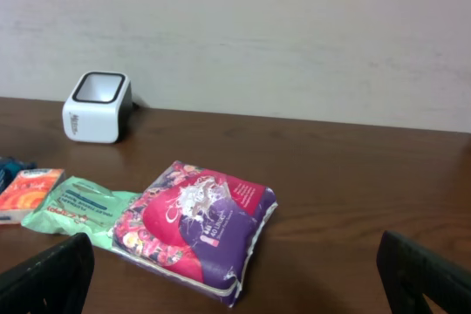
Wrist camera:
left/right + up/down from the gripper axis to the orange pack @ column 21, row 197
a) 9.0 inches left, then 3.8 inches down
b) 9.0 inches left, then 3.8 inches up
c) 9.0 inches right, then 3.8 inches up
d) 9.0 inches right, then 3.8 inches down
a) 9.0 inches left, then 3.8 inches down
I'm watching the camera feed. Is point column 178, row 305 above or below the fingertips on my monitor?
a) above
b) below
b) below
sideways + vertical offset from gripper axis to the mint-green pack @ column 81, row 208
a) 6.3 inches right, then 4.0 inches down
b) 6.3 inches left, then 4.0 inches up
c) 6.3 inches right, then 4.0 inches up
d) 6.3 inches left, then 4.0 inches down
d) 6.3 inches left, then 4.0 inches down
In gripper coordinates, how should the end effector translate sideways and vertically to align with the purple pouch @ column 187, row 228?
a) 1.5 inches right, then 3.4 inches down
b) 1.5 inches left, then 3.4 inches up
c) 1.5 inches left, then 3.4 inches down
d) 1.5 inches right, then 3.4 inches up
c) 1.5 inches left, then 3.4 inches down
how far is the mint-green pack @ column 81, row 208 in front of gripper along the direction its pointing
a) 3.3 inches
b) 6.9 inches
b) 6.9 inches
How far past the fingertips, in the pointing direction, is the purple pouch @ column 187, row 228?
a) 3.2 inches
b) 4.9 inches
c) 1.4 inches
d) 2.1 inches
b) 4.9 inches
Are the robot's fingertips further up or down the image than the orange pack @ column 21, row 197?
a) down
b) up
a) down
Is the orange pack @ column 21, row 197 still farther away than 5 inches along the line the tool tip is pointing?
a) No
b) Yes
b) Yes
